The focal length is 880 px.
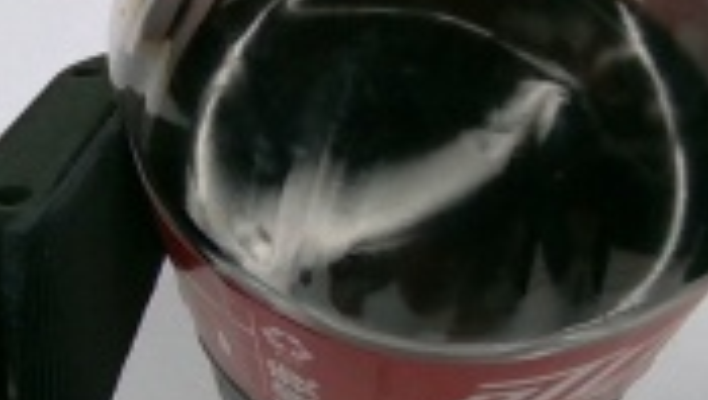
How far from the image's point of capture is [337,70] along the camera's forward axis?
7.0 centimetres

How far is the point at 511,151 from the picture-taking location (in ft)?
0.226

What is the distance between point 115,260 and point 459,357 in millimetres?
37

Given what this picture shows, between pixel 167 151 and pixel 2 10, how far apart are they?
17.4cm

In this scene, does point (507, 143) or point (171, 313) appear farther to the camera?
point (171, 313)

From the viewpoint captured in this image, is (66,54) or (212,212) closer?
(212,212)

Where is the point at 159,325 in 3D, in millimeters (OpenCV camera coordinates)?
(-41, 26, 192)

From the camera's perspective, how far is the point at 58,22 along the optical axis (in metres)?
0.227

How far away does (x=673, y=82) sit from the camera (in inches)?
2.73

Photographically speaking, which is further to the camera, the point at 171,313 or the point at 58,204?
the point at 171,313

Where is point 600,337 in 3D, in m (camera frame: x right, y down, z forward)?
(0.021, 0.011, 0.075)

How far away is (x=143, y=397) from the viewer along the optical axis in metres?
0.185

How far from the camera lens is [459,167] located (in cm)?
6.9

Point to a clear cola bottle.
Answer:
(447,163)

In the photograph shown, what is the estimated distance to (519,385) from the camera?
79 mm

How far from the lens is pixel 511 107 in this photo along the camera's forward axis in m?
0.068

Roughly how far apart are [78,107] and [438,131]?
0.042 meters

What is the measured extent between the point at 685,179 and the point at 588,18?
0.055ft
